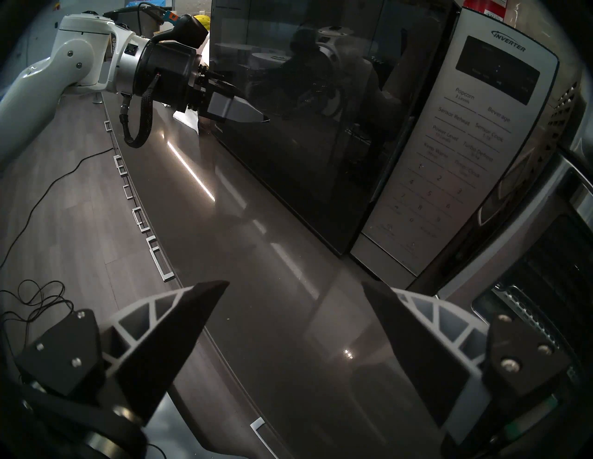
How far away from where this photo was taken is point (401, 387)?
20.9cm

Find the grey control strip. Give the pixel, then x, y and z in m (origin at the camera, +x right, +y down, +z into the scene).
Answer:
[465,159], at (0.143, -0.054, 0.169)

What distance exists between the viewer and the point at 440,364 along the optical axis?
2.36 inches

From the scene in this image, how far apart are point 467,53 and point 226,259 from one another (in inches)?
12.65

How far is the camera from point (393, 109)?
0.656 ft

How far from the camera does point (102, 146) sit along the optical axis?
1948 millimetres

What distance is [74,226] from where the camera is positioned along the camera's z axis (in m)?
1.26

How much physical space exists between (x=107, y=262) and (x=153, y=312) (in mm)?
1474

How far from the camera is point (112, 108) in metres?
0.59

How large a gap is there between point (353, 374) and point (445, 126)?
249 mm

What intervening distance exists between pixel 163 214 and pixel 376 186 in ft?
0.99

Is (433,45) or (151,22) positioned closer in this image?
(433,45)

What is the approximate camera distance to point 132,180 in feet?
1.22

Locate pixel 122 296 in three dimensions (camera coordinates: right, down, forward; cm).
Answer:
(-86.5, 36.3, 102.6)

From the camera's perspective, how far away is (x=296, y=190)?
0.35 m

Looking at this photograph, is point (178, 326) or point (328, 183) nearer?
point (178, 326)

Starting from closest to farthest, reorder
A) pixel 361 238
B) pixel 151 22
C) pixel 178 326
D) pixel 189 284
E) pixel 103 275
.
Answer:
pixel 178 326 → pixel 189 284 → pixel 361 238 → pixel 151 22 → pixel 103 275

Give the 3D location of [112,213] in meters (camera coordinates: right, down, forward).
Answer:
(-1.228, -0.075, 1.394)
